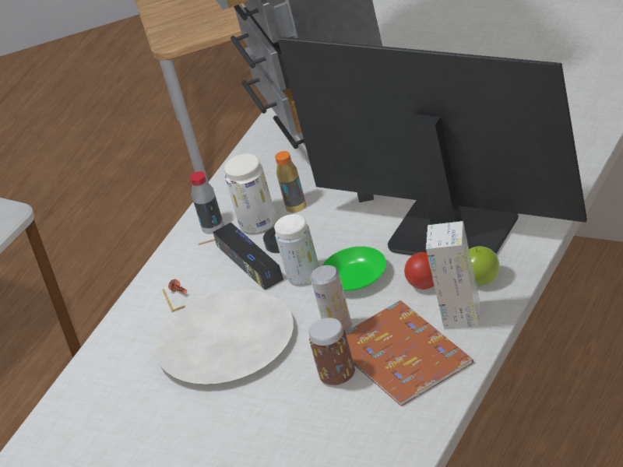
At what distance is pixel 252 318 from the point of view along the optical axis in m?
3.85

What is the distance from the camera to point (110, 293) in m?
5.27

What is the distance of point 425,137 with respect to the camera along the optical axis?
12.376ft

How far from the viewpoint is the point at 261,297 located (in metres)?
3.88

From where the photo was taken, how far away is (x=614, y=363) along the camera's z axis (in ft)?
15.30

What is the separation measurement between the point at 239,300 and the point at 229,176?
259 mm

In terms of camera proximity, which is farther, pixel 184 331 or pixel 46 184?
pixel 46 184

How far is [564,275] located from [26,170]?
5.498 ft

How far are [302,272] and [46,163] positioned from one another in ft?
6.80

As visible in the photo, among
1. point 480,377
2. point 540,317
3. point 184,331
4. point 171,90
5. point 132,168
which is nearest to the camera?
point 480,377

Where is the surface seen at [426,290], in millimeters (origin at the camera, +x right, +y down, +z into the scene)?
(214, 106, 3819)

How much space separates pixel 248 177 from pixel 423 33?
729 millimetres

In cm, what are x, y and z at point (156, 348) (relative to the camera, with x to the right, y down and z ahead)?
(-28.9, 21.4, 382.4)

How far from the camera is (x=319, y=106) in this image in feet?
12.74

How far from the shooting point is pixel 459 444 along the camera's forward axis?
179.55 inches

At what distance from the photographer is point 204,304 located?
390.2 cm

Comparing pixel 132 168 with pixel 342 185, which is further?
pixel 132 168
